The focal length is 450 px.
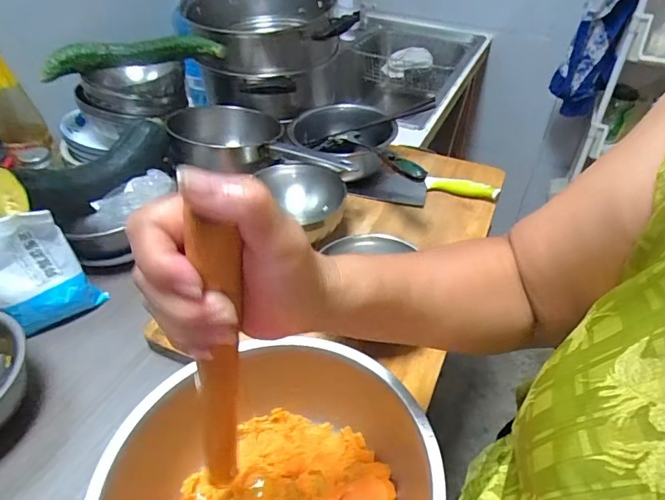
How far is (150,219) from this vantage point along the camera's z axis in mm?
216

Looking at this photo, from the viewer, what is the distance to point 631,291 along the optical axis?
208 millimetres

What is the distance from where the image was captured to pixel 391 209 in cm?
73.5

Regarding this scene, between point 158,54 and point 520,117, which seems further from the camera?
point 520,117

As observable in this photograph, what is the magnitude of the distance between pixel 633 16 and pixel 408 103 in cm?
69.8

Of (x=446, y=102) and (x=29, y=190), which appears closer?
(x=29, y=190)

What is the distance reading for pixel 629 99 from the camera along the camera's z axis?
49.27 inches

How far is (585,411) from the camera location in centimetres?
20.0

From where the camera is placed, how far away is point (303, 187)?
69.5 cm

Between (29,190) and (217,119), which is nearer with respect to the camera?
(29,190)

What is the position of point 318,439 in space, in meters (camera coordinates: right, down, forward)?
(-0.013, 0.204, 0.473)

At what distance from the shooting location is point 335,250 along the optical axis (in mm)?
573

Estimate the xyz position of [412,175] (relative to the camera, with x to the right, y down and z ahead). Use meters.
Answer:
(0.112, -0.100, 0.619)

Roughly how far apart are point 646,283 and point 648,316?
1.6cm

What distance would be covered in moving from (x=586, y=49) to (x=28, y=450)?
135.3cm

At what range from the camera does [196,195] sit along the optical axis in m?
0.194

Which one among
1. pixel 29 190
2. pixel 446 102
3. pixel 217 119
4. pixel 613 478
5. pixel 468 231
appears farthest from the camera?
pixel 446 102

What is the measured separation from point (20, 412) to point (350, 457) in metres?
0.365

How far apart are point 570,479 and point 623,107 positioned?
54.85 inches

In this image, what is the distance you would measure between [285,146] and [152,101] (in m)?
0.225

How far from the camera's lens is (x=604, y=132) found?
1.222 metres

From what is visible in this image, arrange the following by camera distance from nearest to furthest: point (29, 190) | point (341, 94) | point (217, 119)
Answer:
point (29, 190) → point (217, 119) → point (341, 94)

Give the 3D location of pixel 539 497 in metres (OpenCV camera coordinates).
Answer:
(0.102, 0.122, 0.207)
